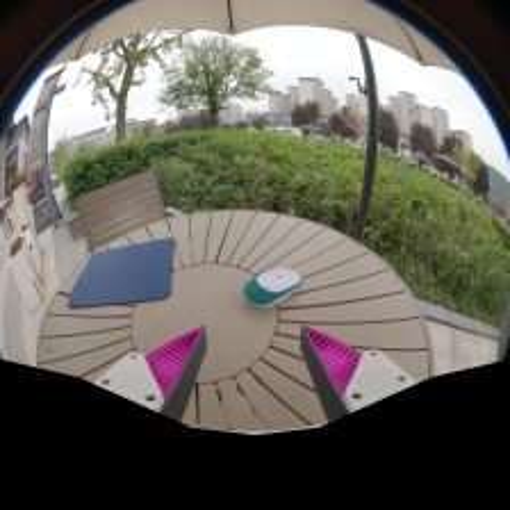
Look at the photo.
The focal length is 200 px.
Q: Quick check: width of the small mouse? Answer in centimeters. Leave out the unit.
A: 5.2
Q: Report the point-to-point distance between the umbrella pole at (369, 162) and the small mouse at (267, 290). Answer in centimeters. Leave out the unit.
A: 68.8
